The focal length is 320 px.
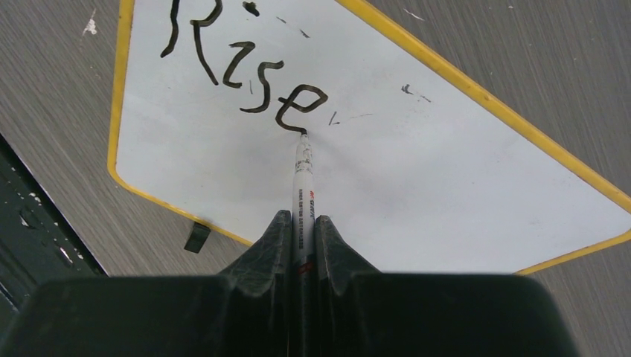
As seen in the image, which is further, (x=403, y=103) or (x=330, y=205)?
(x=330, y=205)

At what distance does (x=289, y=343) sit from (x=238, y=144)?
0.424 ft

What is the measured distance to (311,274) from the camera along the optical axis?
112mm

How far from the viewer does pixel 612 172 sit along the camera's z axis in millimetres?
420

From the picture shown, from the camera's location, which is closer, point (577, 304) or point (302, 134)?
point (302, 134)

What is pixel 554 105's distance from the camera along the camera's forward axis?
15.14 inches

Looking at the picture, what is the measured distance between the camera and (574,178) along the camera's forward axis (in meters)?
0.16

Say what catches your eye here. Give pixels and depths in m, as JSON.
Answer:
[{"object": "white marker", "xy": [303, 178], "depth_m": 0.149}]

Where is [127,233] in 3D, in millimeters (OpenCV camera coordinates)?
(-160, 45, 278)

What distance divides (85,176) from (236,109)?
0.17 meters

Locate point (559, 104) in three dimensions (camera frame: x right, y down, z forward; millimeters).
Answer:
(302, -95, 387)

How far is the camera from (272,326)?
6.8 cm

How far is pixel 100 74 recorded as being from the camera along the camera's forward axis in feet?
0.85

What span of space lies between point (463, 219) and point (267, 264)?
152mm

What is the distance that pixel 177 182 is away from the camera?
24.4 centimetres

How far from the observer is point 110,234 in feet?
0.90

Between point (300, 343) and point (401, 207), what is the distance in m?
0.13

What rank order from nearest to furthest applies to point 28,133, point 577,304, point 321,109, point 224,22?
point 224,22, point 321,109, point 28,133, point 577,304
